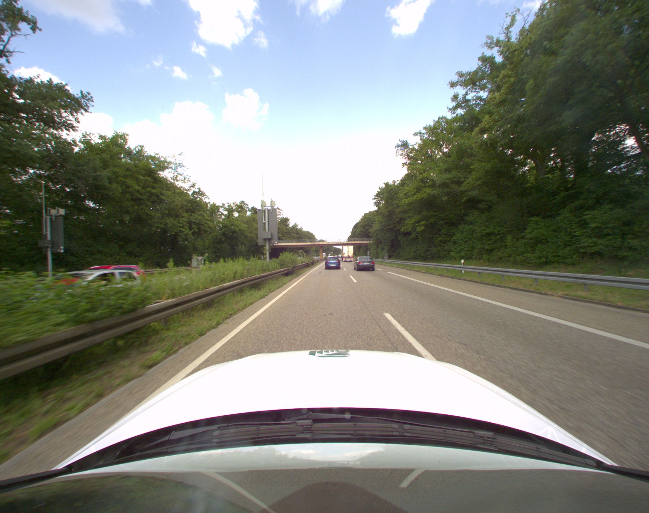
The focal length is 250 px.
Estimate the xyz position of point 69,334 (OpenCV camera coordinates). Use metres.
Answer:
(-2.92, 0.88, 2.89)

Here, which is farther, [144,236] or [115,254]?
[144,236]

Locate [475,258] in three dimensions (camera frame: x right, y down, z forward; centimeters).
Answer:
(1257, 15, 2080)

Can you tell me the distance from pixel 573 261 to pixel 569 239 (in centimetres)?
121

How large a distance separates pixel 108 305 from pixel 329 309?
4941 millimetres

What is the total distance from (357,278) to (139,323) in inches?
544

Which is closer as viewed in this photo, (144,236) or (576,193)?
(576,193)

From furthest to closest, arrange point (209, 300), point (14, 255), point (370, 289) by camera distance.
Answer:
point (14, 255)
point (370, 289)
point (209, 300)

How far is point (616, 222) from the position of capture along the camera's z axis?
1074 cm

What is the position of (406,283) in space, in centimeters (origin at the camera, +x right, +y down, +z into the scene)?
(451, 145, 1379)

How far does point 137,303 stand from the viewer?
3.71m

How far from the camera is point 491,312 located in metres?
6.50

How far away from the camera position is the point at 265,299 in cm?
908

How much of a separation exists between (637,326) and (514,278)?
8249 millimetres

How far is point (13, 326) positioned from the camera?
2.48m

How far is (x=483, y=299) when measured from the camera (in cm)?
857

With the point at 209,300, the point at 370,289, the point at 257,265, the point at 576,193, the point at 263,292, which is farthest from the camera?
the point at 576,193

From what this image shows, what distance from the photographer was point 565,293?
8.84 m

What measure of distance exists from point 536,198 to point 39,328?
21.1 meters

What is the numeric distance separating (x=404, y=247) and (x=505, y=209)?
23.7 metres

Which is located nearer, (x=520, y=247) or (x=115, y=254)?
(x=520, y=247)

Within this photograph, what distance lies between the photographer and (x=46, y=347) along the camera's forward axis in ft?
8.92

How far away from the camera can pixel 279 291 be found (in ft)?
36.2
